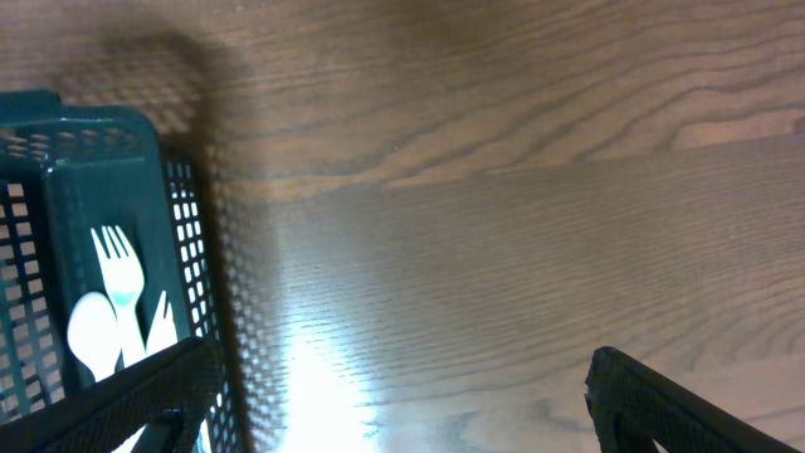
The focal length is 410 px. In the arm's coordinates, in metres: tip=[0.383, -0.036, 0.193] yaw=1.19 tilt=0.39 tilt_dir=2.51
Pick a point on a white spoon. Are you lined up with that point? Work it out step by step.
White spoon: at (93, 339)
Where the gripper would land: (372, 257)
Gap right in the image ≈ -0.187 m
Gap up in the image ≈ -0.051 m
Image right, in the arm's axes = (cos(yaw), sin(yaw)) = (cos(1.19), sin(1.19)) = (0.372, 0.928)
Image up, in the arm's axes = (-sin(yaw), cos(yaw)) = (-0.928, 0.372)
Move = gap right · image right + gap up · image up = -0.187 · (0.372, 0.928) + (-0.051) · (-0.928, 0.372) = (-0.022, -0.193) m
Target = tip + move = (0.383, -0.036) + (-0.022, -0.193) = (0.361, -0.229) m
Length of the move = √((-0.022)² + (-0.193)²) = 0.194 m
Lined up (within 0.02 m)? 0.194 ≥ 0.02, so no
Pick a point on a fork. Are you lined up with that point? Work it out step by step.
Fork: at (121, 269)
Where the gripper would land: (372, 257)
Gap right in the image ≈ -0.170 m
Gap up in the image ≈ -0.006 m
Image right, in the arm's axes = (cos(yaw), sin(yaw)) = (cos(1.19), sin(1.19)) = (0.372, 0.928)
Image up, in the arm's axes = (-sin(yaw), cos(yaw)) = (-0.928, 0.372)
Move = gap right · image right + gap up · image up = -0.170 · (0.372, 0.928) + (-0.006) · (-0.928, 0.372) = (-0.058, -0.160) m
Target = tip + move = (0.383, -0.036) + (-0.058, -0.160) = (0.325, -0.196) m
Length of the move = √((-0.058)² + (-0.160)²) = 0.170 m
Lined up (within 0.02 m)? 0.170 ≥ 0.02, so no
